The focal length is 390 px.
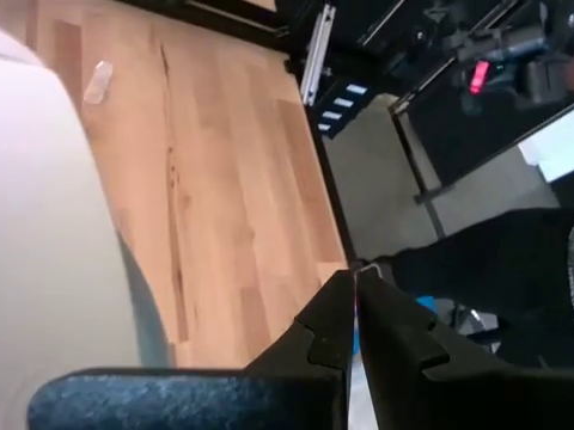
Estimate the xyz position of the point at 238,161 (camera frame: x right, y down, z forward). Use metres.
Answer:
(-0.063, -0.070, 0.519)

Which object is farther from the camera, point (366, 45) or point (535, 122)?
point (535, 122)

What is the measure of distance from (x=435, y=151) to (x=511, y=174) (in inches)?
43.12

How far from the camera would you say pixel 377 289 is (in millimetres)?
88

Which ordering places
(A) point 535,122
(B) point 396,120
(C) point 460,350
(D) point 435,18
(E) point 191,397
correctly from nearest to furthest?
(E) point 191,397 < (C) point 460,350 < (D) point 435,18 < (A) point 535,122 < (B) point 396,120

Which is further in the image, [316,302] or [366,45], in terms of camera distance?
[366,45]

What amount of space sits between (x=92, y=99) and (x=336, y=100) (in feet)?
1.60

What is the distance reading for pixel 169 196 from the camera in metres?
0.45

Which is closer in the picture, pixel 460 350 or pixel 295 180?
pixel 460 350

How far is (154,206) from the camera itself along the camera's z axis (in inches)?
17.06

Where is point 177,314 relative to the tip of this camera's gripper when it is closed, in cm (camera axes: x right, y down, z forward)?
(-12.7, 8.0, 28.8)

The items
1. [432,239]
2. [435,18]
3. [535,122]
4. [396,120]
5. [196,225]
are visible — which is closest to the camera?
[196,225]

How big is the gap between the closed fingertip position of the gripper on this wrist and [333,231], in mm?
445

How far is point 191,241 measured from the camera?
1.433 feet

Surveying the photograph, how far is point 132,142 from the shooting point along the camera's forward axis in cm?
45.4

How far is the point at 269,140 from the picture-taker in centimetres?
56.4

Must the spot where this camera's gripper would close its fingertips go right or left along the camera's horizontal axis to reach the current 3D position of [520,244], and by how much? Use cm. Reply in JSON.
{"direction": "right", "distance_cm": 50.0}

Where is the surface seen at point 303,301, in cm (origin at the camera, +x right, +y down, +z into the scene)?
(2.0, 10.6, 47.5)

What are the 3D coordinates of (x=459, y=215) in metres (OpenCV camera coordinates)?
(1.025, 0.003, 2.223)

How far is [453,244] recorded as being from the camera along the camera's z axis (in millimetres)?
1019

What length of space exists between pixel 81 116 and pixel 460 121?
2031 millimetres

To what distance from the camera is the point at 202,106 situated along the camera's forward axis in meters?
0.53

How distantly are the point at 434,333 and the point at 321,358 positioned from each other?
2.2 cm

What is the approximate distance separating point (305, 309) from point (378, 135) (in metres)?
2.19

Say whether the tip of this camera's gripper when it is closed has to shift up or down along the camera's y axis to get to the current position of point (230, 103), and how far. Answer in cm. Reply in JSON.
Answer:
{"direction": "up", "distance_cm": 17.8}

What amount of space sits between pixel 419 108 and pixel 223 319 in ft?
7.08

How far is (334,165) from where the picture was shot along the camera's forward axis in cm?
185.7
